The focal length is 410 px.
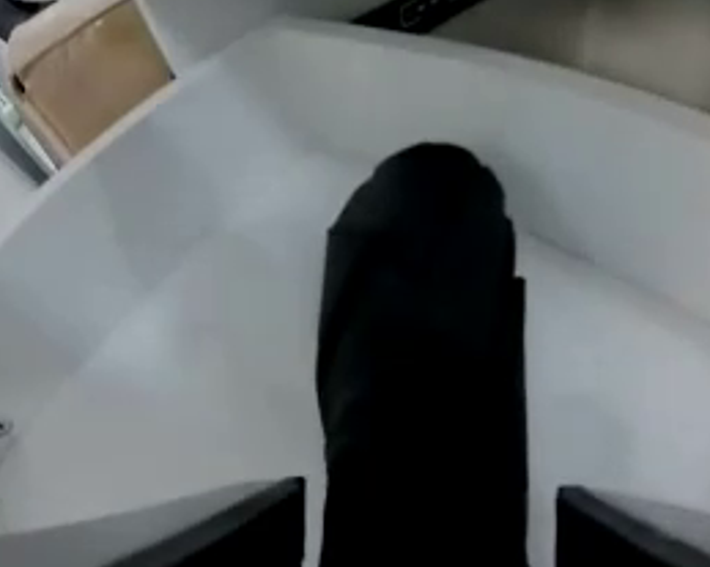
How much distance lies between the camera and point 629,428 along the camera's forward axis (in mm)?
123

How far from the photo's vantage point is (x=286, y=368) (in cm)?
17.8

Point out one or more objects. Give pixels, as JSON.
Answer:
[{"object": "umbrella", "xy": [423, 480]}]

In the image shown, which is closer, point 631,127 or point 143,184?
point 631,127

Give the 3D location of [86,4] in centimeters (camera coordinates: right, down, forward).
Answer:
(-21.0, -20.6, 25.7)

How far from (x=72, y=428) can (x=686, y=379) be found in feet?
0.924

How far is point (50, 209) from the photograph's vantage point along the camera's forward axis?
0.561 ft

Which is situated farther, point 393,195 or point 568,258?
point 568,258

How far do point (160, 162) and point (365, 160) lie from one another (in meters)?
0.105

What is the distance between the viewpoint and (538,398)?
0.139 m

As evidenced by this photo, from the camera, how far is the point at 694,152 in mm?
95

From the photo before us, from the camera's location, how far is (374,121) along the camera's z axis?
192 millimetres

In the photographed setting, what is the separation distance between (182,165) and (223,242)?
46 millimetres

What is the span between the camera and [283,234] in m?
0.216

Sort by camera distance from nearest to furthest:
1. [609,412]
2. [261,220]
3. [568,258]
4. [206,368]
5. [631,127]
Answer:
[631,127], [609,412], [568,258], [206,368], [261,220]

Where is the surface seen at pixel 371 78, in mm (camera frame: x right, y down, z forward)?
(5, -92, 173)

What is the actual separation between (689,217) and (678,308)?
0.148ft

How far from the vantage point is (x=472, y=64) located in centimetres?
13.4
